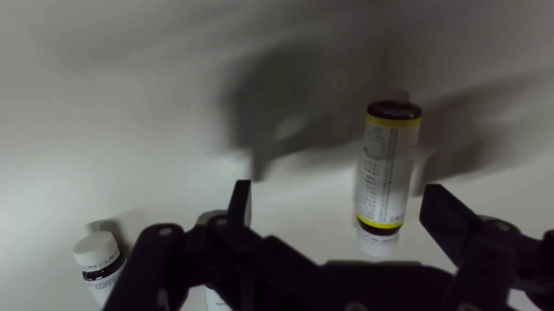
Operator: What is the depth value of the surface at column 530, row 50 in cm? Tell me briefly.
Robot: Roughly 14.6 cm.
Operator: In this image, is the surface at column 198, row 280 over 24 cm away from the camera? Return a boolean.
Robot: false
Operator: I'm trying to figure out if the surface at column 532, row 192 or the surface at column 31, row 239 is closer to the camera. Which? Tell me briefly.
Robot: Looks like the surface at column 532, row 192.
